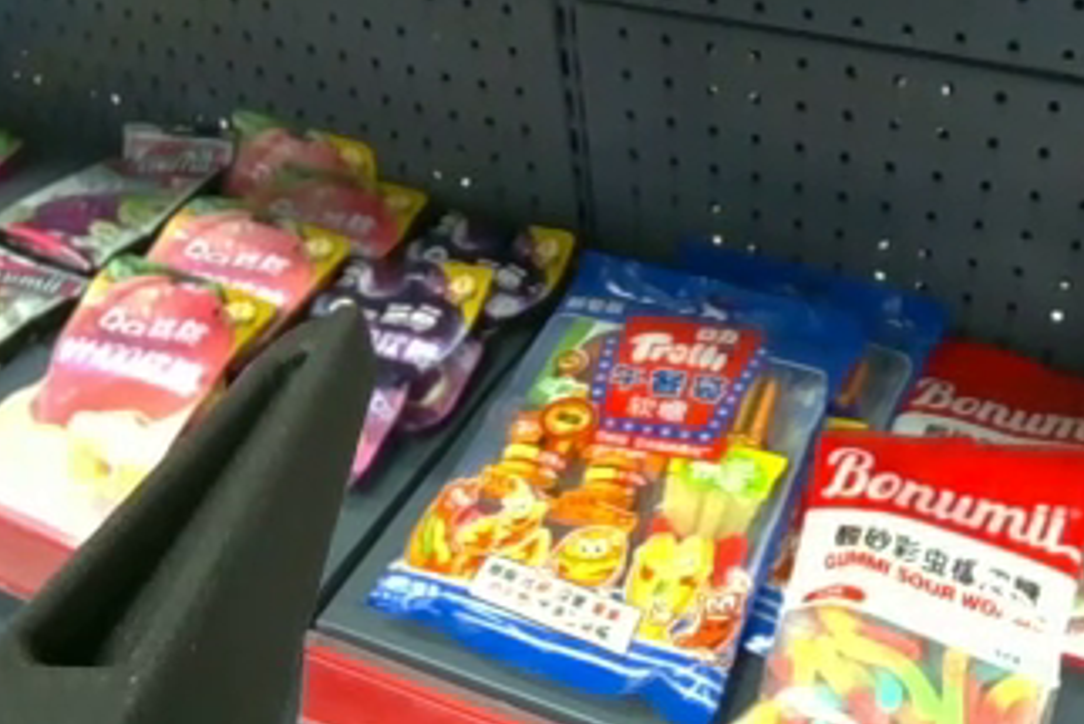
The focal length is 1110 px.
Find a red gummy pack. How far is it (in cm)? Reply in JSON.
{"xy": [951, 523], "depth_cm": 47.0}
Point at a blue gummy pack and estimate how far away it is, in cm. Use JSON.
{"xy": [597, 530], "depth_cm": 48.2}
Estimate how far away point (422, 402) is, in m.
0.583
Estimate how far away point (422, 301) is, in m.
0.625
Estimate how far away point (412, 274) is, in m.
0.650
